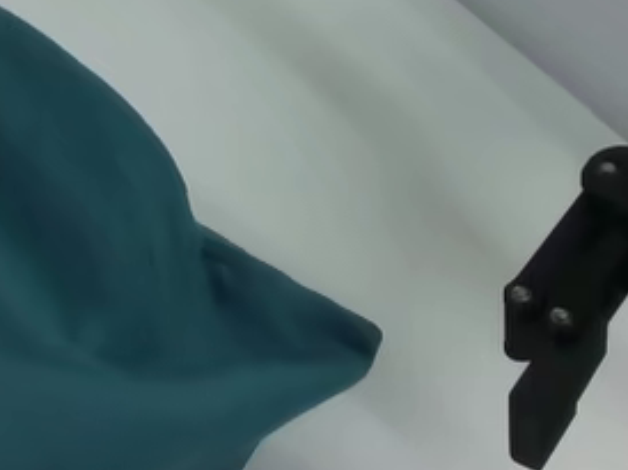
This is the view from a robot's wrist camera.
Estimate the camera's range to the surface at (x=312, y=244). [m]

~0.486 metres.

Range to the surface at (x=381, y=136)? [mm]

~588 millimetres.

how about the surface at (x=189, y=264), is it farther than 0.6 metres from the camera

No.

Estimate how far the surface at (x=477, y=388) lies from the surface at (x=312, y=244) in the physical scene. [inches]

~2.9 inches.

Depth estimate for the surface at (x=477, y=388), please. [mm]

~486 millimetres.

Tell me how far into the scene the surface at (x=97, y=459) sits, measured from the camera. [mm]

~336 millimetres.

